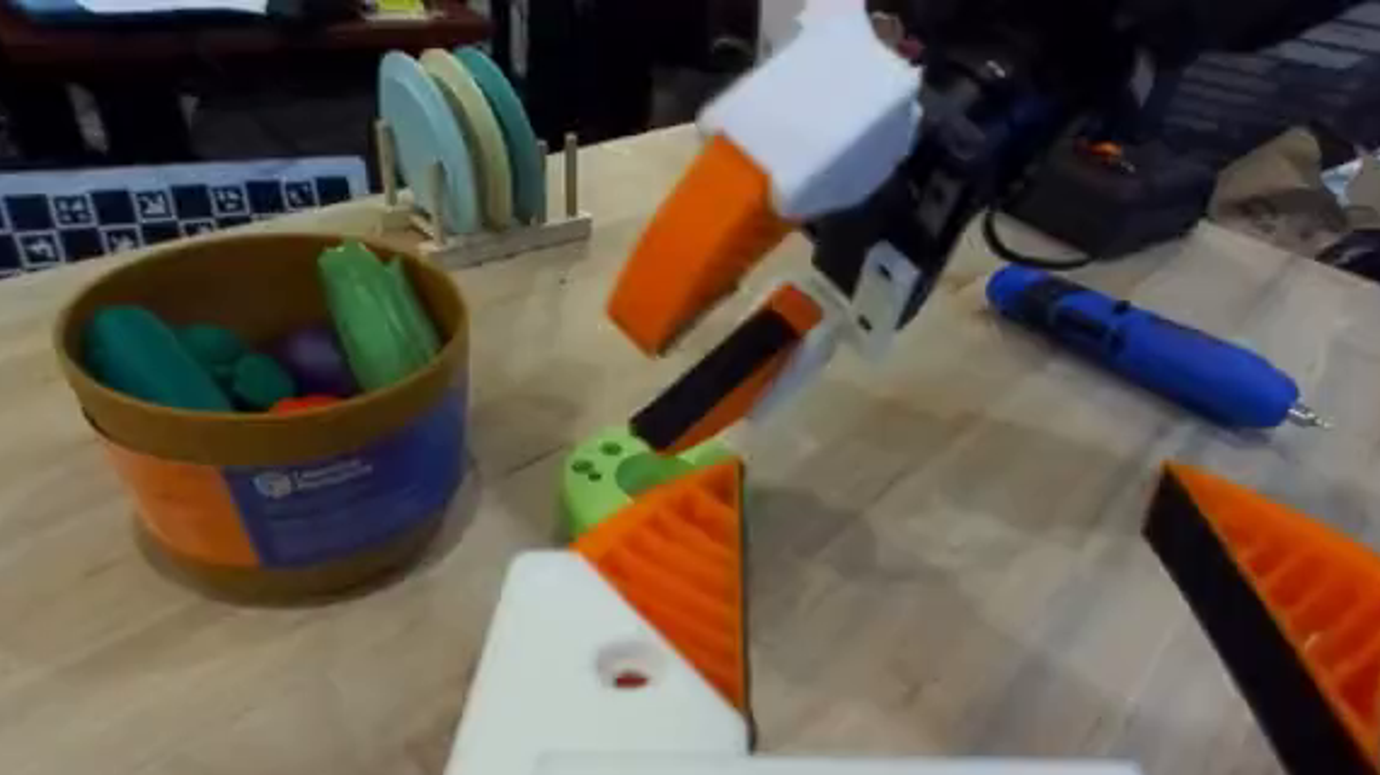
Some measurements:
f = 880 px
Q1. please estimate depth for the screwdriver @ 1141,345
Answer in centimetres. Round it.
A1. 56 centimetres

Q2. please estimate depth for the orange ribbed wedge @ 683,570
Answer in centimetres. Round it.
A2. 13 centimetres

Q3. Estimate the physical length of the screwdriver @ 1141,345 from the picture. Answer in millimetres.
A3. 226 millimetres

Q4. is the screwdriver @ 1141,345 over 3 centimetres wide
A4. yes

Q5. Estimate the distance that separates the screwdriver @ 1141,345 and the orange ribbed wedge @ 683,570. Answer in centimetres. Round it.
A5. 51 centimetres

